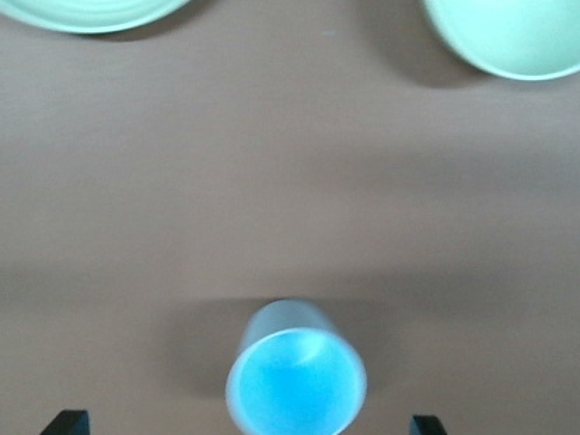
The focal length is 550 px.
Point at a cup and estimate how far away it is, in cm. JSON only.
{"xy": [297, 380], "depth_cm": 38.5}
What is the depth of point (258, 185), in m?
0.371
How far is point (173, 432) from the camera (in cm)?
41.0
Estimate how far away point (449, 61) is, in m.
0.360
